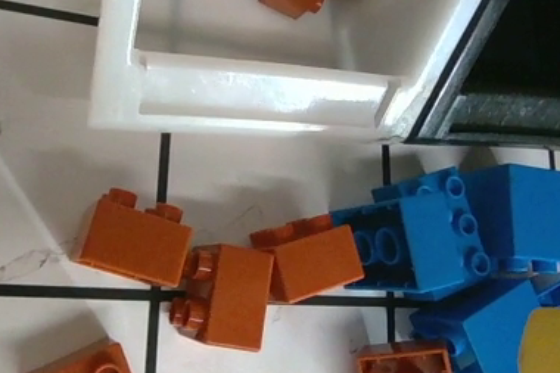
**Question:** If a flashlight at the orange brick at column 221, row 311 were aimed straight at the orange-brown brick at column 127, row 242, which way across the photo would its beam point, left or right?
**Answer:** left

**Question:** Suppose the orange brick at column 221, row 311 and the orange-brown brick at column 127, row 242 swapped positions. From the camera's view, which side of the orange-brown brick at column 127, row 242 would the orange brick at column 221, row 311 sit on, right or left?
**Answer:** left

